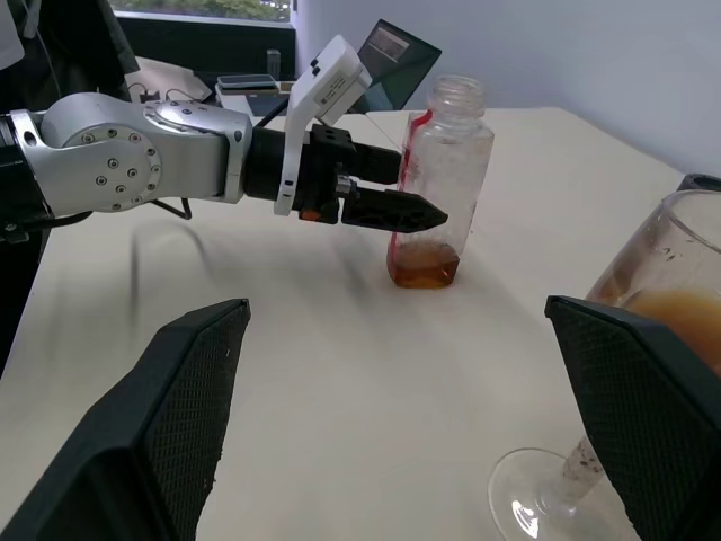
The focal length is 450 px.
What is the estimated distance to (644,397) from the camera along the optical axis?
7.0 cm

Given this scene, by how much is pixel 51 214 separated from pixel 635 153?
0.762 metres

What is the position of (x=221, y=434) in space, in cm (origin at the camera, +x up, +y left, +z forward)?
(-3.2, 2.6, 8.6)

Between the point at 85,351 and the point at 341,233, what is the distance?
234mm

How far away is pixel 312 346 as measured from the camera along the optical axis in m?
0.318

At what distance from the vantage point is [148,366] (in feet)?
0.226

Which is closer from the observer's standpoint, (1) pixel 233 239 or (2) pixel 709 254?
(2) pixel 709 254

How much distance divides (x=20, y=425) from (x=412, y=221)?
0.276 metres

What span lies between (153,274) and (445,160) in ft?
0.810

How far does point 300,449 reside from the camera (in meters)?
0.256

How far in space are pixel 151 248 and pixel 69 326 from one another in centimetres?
9.9

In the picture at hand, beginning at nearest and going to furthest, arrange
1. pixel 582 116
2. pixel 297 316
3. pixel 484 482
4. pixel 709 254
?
pixel 709 254
pixel 484 482
pixel 297 316
pixel 582 116

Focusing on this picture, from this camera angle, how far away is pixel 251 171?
0.972 feet

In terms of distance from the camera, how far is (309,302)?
35.2 centimetres

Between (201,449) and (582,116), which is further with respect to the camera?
(582,116)

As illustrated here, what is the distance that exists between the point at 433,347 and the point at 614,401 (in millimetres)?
251

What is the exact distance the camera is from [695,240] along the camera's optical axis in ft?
0.468

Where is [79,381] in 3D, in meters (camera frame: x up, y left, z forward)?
(-0.070, 0.175, 0.279)

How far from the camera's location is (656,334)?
2.89 inches

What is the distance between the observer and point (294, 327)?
1.085 ft

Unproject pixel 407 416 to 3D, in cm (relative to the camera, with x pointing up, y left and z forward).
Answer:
(-9.2, -3.3, 27.9)

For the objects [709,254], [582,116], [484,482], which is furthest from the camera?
[582,116]
